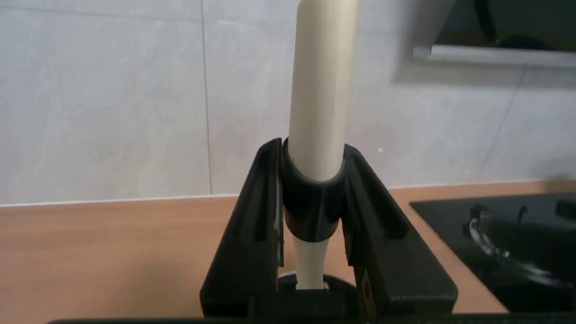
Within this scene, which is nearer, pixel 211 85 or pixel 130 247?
pixel 130 247

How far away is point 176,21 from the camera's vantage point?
1.874 ft

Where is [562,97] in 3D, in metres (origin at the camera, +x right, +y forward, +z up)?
(0.875, 0.919, 0.218)

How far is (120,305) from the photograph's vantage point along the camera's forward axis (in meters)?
0.442

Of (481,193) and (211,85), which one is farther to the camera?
(481,193)

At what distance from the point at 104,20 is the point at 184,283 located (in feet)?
1.660

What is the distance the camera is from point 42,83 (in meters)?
0.573

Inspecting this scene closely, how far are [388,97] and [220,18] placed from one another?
17.92 inches

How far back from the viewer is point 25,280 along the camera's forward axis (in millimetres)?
459

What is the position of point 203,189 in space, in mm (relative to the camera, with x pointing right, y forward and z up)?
(-222, 778, -63)

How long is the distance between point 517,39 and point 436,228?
48.5 cm

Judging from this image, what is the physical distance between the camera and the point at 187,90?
64.2 centimetres

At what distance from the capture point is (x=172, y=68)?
2.011ft

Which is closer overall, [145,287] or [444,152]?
[145,287]

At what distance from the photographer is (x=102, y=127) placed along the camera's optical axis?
2.106 feet

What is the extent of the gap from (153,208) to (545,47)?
39.96 inches

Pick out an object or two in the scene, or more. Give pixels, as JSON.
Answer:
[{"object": "cream-coloured utensil handle", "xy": [320, 81]}]

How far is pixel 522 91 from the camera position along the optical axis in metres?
0.871
